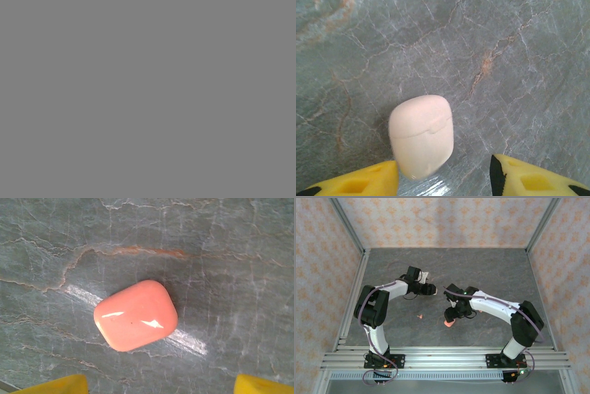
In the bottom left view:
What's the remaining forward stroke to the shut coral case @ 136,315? 54 mm.
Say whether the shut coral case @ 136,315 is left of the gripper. Yes.
